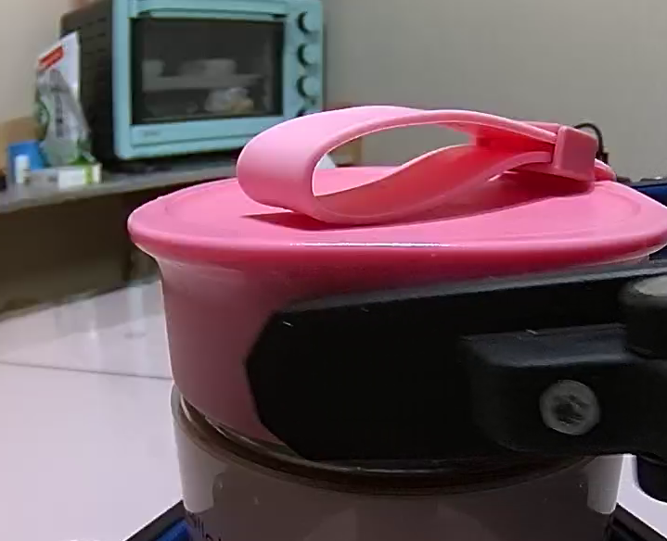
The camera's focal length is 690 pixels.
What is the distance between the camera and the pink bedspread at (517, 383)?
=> no pink bedspread in view
At what distance from the camera does point (99, 220) appear?
=> 1292 mm
Taking 200 mm as the threshold, is point (257, 464) beyond it from the camera?
=> no
